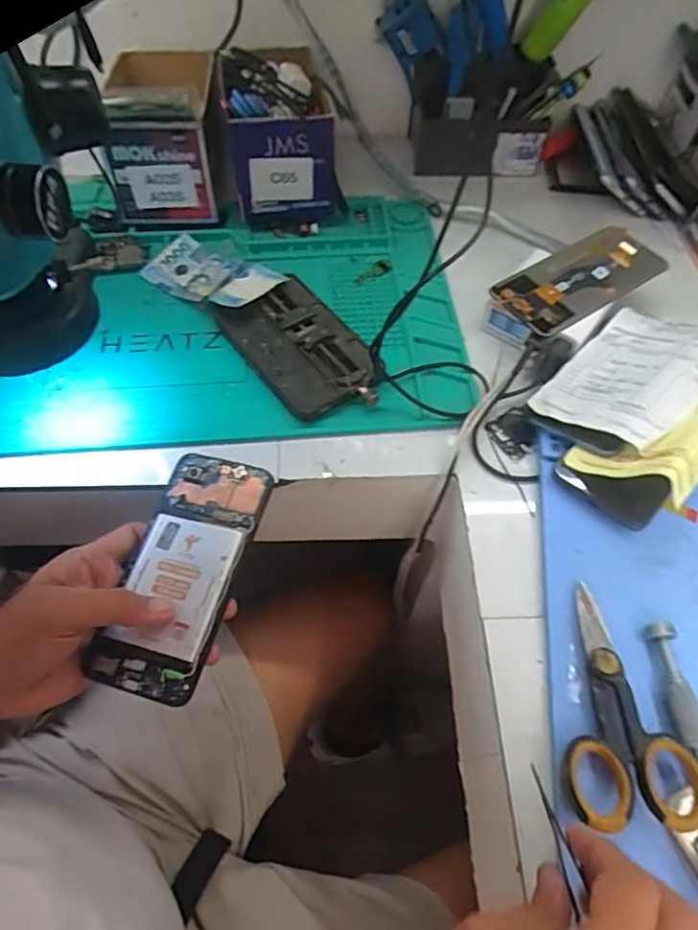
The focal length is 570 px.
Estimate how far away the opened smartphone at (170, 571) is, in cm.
37.7
